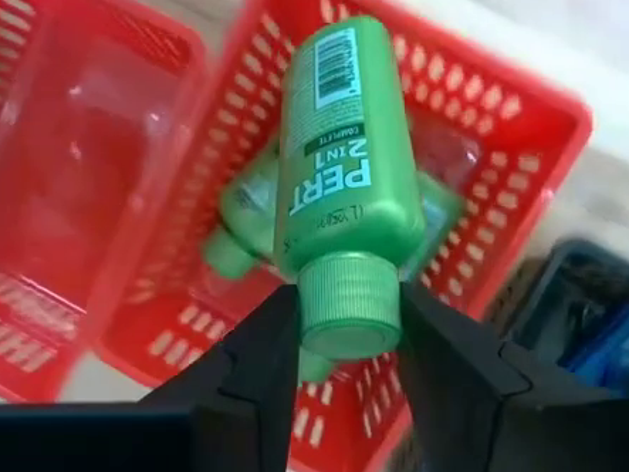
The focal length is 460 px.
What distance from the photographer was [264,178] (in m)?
0.181

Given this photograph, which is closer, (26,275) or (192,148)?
(192,148)

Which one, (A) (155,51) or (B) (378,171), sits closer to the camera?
(B) (378,171)

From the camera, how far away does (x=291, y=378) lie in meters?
0.088

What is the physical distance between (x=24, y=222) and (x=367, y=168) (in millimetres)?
194

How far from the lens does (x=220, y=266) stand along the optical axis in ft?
0.625

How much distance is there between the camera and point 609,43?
18.5 cm

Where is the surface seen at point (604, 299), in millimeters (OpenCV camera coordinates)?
(118, 26, 189)

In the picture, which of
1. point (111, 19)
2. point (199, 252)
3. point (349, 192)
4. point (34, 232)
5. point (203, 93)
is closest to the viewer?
point (349, 192)

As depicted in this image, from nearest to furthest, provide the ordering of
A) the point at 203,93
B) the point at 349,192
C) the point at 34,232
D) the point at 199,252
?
the point at 349,192 < the point at 203,93 < the point at 199,252 < the point at 34,232

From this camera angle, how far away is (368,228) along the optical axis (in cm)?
10.0

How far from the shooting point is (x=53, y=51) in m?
0.208

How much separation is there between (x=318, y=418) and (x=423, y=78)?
137 millimetres

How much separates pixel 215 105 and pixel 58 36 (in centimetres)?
11.1

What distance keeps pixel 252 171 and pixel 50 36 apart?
4.63 inches

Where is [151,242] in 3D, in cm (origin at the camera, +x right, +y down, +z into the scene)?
(-5.8, 0.2, 16.4)

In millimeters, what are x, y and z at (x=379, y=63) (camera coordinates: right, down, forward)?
(18, -47, 126)

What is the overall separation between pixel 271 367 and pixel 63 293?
19.7cm

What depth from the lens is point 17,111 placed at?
8.42 inches

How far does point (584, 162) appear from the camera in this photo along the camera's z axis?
0.192 meters

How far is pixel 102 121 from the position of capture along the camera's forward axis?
0.697ft

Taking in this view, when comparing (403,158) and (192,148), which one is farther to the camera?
(192,148)

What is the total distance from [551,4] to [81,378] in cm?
27.5
